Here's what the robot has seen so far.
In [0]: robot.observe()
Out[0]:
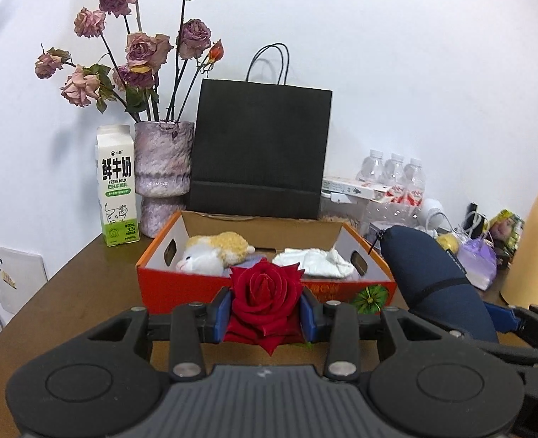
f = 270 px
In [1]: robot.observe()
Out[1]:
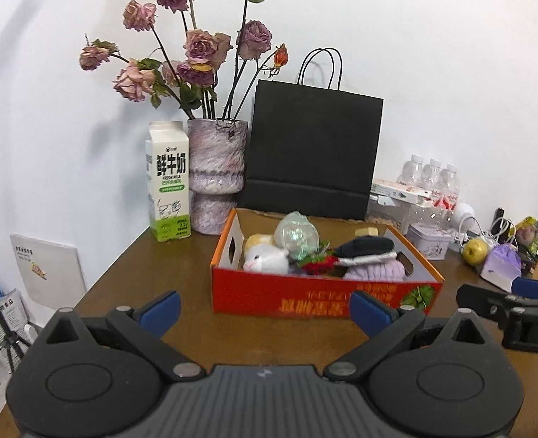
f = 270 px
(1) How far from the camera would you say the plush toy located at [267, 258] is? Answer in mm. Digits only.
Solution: 356
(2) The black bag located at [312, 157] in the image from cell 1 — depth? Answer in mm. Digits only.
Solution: 503
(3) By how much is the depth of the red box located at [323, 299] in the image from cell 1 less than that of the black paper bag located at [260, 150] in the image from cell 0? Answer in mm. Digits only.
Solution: 168
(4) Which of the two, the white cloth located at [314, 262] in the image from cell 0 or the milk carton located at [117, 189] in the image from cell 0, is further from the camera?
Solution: milk carton
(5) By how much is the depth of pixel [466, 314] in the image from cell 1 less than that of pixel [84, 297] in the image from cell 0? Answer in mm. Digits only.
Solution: 224
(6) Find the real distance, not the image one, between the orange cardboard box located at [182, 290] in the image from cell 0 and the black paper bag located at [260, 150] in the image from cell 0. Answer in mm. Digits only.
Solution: 302
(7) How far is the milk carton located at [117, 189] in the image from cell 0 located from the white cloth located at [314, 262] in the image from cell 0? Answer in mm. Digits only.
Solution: 378
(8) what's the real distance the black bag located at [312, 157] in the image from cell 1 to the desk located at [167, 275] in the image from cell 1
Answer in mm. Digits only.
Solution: 341
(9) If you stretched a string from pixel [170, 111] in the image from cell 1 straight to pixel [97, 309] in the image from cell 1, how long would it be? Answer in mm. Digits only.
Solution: 478
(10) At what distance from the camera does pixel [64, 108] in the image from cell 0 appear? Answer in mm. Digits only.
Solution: 510
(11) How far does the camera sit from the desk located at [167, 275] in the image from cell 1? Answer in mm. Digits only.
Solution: 399
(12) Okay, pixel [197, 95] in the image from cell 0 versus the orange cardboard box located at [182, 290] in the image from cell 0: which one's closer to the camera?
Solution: orange cardboard box located at [182, 290] in the image from cell 0
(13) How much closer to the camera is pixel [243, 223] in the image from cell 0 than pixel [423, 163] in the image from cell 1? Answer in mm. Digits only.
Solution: 103
